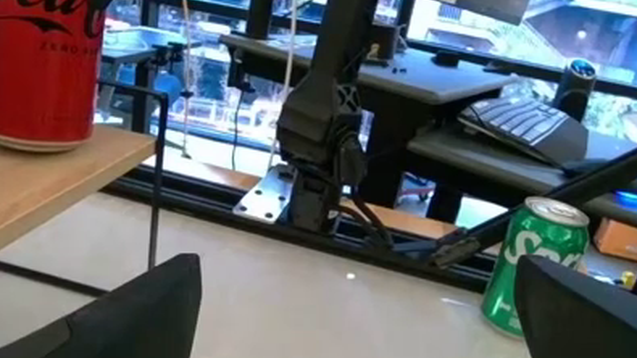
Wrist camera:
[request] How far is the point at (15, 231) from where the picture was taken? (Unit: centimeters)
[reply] I'd say 23.1cm.
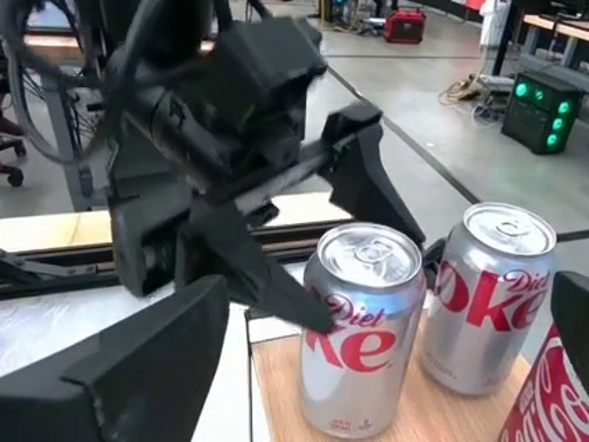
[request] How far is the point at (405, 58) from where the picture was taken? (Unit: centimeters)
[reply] I'd say 502.1cm.
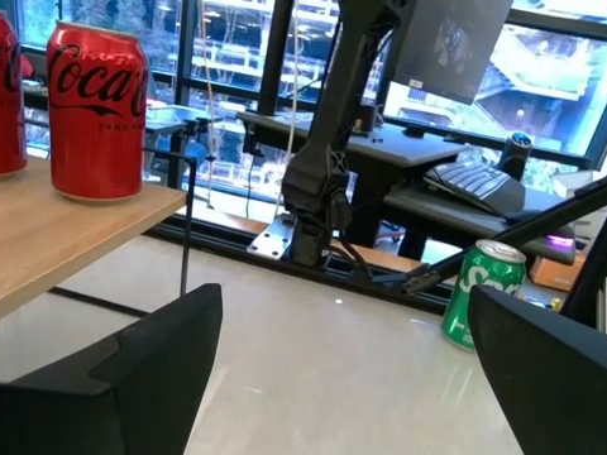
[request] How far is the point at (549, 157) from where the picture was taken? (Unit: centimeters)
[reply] I'd say 312.9cm.
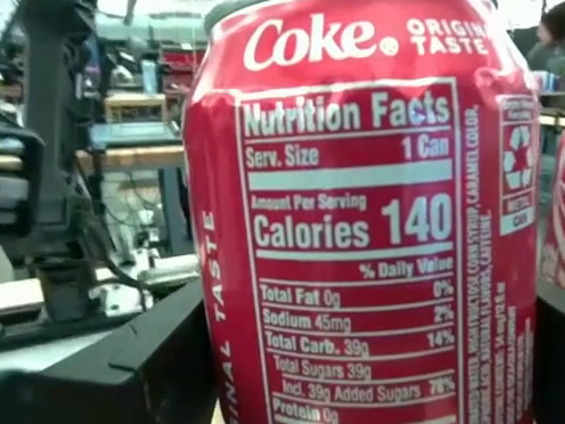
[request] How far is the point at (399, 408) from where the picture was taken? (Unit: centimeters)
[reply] I'd say 6.4cm.
